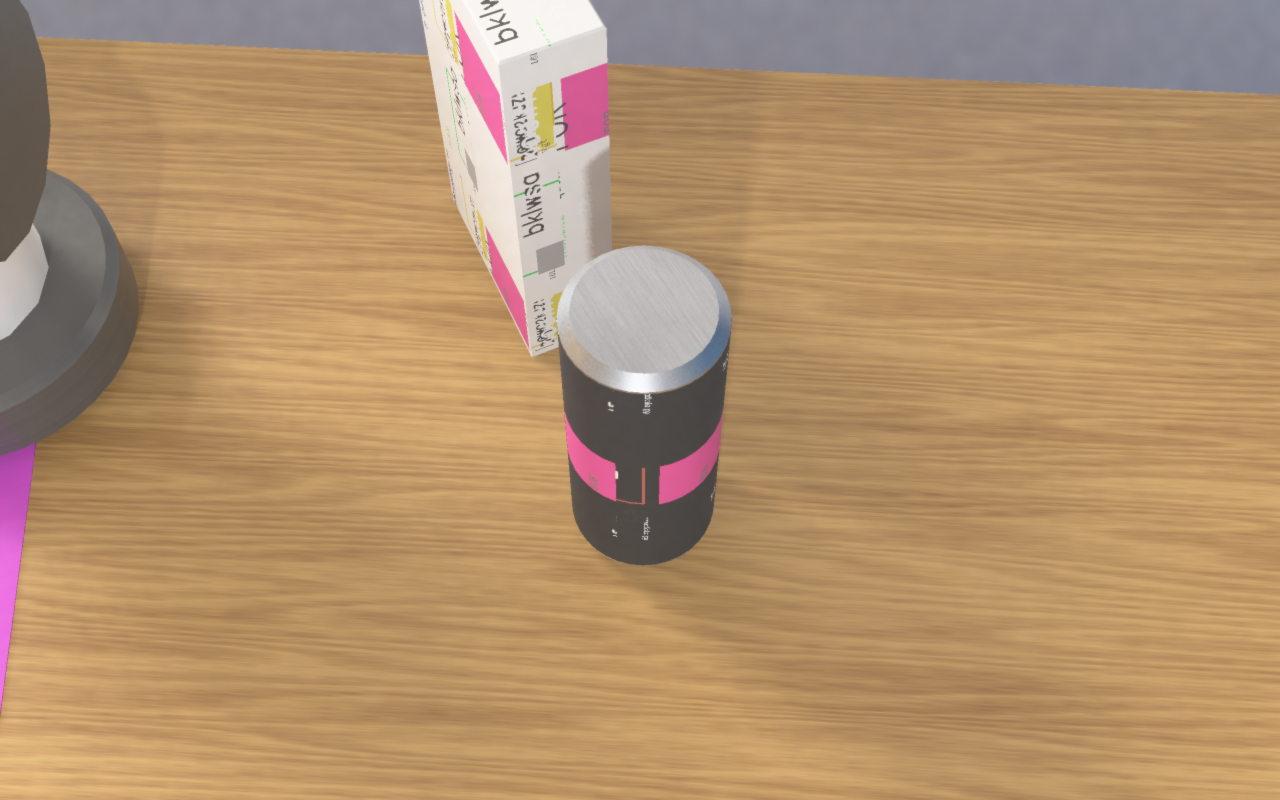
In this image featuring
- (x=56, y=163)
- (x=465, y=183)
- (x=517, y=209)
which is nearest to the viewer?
(x=517, y=209)

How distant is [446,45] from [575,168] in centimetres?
6.4

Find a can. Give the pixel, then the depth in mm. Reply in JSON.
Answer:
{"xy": [643, 400], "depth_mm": 452}

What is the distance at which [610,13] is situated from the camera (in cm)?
89.1

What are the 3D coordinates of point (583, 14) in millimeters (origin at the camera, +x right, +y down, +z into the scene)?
(-17, -119, 470)

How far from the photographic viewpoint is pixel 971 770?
52.4 centimetres

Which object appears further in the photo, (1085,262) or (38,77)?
(1085,262)

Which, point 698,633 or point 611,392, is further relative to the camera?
point 698,633

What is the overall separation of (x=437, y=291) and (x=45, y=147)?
6.25 inches

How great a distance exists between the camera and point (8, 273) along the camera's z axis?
554 mm

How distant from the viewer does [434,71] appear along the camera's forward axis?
0.570 m

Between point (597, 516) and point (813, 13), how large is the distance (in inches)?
17.77

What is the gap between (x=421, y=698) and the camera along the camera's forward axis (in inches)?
21.12

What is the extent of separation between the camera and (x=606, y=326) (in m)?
0.455

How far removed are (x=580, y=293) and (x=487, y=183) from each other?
4.33 inches

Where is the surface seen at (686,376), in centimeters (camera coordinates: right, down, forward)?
(1.4, -0.7, 44.9)

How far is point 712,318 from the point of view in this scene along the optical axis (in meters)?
0.456

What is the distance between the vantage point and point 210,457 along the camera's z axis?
1.916 feet
